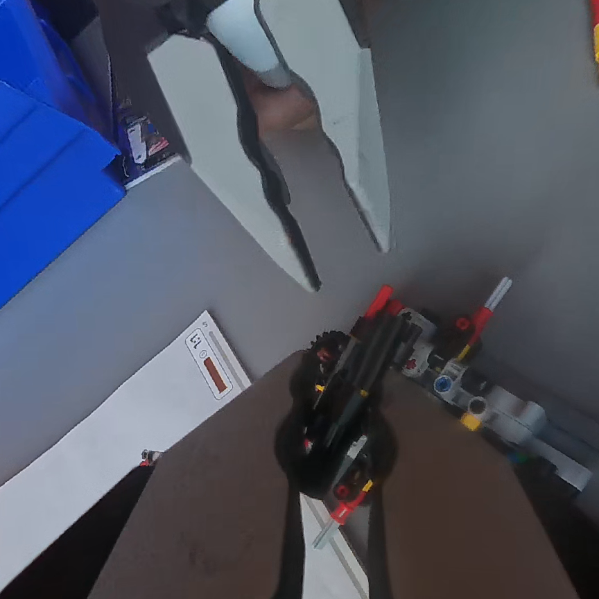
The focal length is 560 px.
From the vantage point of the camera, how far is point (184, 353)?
31.0 centimetres

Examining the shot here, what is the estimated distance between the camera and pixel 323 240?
303mm

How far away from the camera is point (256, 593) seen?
0.07 m

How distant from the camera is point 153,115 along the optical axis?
0.720 feet

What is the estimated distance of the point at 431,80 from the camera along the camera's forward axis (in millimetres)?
317

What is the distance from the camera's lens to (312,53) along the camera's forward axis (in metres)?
0.20
